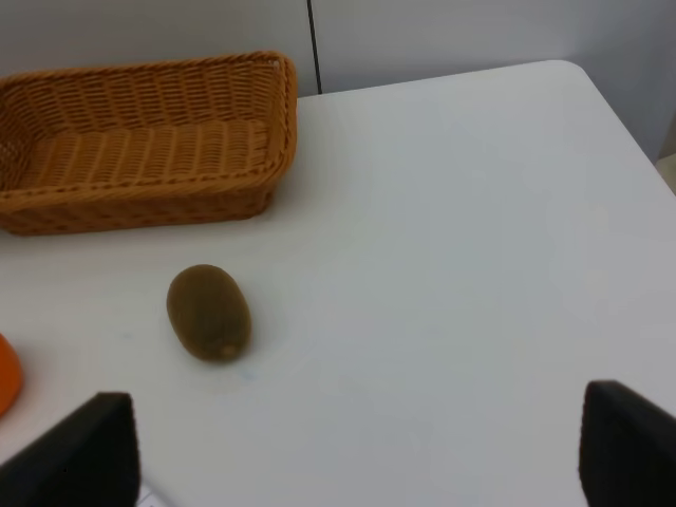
Give me the range from the camera to the spot at pixel (504,149).
Answer: Roughly 60 cm
Compared with the spot at pixel (130,289), is the spot at pixel (620,17) closer to the camera?
Answer: No
Let me know whether the spot at pixel (88,305) is farther from the camera than 65 cm.
Answer: No
Give me the range from the camera to the spot at pixel (619,320).
Answer: Roughly 45 cm
Is the spot at pixel (323,383) nearer the camera than the spot at pixel (26,290), or is it the reverse?
Answer: The spot at pixel (323,383)
